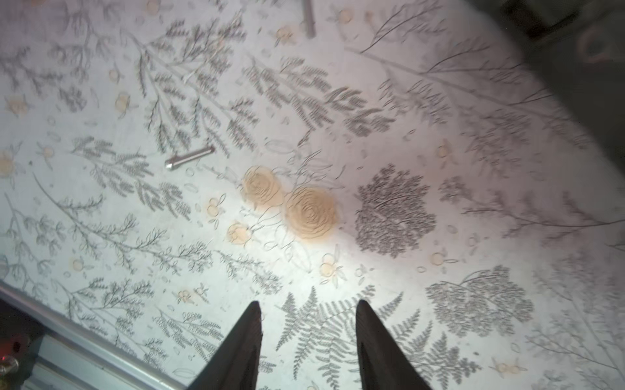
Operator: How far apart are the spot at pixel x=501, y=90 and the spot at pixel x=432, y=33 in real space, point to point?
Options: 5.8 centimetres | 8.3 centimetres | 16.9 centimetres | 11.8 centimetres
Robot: 5.8 centimetres
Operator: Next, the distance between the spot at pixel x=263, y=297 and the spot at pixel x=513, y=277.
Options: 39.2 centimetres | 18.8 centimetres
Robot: 18.8 centimetres
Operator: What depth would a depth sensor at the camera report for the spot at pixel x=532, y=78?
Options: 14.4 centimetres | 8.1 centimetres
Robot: 14.4 centimetres
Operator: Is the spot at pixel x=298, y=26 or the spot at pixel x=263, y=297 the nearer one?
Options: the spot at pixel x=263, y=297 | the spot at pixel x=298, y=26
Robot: the spot at pixel x=298, y=26
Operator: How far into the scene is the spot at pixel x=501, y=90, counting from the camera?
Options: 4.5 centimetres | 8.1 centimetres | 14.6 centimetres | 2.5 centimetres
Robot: 14.6 centimetres
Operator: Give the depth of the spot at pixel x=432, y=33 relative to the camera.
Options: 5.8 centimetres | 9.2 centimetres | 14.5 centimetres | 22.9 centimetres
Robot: 14.5 centimetres
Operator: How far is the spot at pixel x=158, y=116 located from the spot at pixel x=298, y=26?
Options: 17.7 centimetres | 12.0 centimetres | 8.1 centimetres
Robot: 12.0 centimetres
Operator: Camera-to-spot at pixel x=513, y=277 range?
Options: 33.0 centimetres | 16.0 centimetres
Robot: 16.0 centimetres
